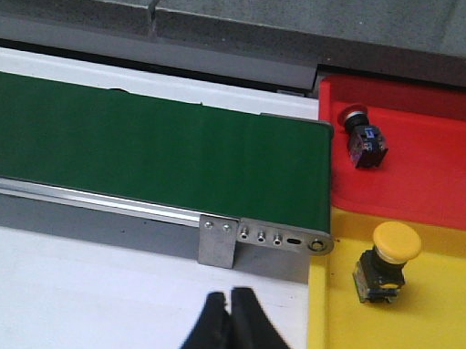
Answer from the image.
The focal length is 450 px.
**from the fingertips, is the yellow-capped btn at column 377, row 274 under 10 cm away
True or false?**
false

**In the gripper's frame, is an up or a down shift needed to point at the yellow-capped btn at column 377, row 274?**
down

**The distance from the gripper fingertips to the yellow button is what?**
27.5 cm

